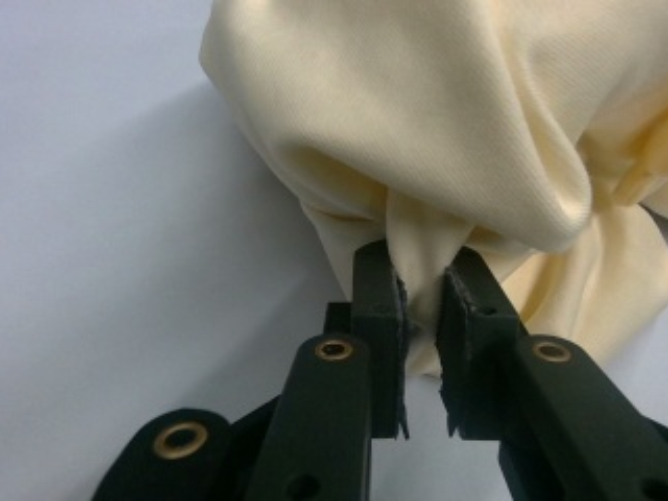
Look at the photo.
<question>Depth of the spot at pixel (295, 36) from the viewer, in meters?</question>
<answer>About 0.077 m.</answer>
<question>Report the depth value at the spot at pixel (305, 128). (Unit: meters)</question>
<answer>About 0.076 m.</answer>
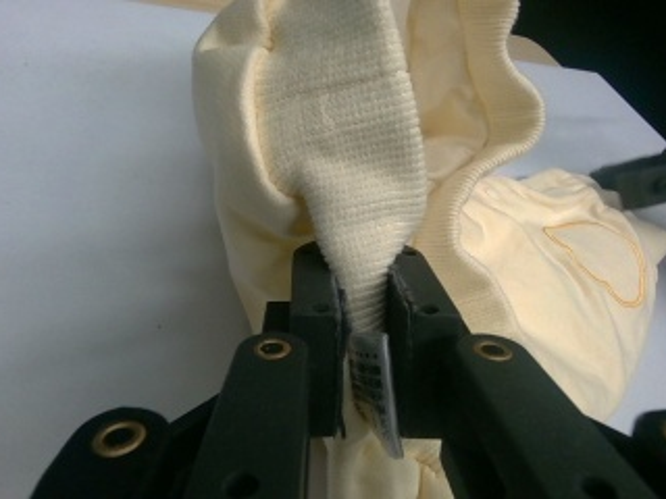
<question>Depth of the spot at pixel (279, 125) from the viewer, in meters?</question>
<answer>About 0.099 m.</answer>
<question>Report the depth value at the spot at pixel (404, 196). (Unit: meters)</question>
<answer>About 0.105 m.</answer>
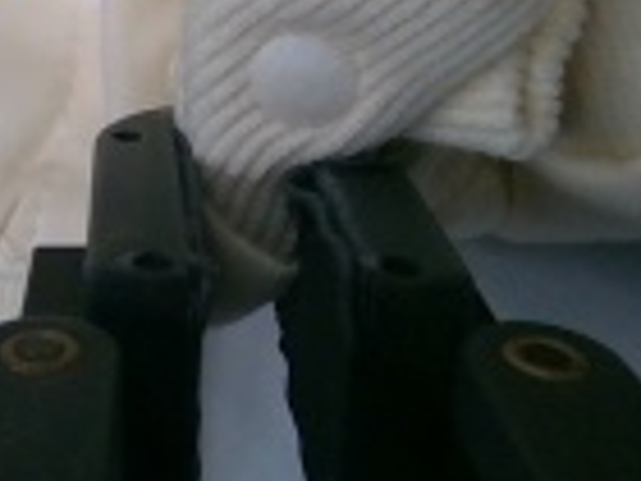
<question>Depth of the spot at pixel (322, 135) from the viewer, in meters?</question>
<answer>About 0.095 m.</answer>
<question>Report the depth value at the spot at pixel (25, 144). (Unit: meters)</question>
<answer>About 0.153 m.</answer>
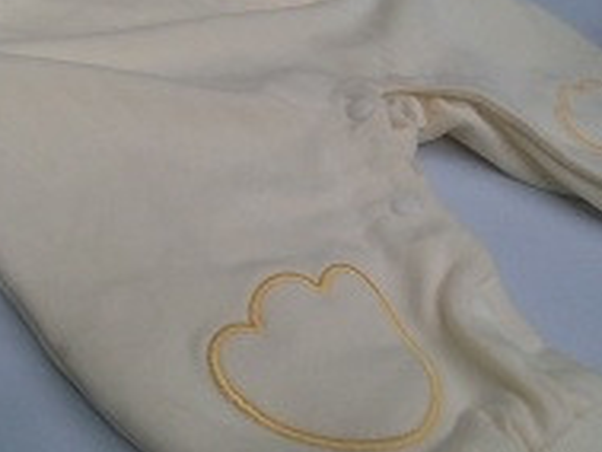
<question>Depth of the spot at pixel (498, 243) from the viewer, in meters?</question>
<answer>About 0.262 m.</answer>
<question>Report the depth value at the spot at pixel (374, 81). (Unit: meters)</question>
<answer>About 0.283 m.</answer>
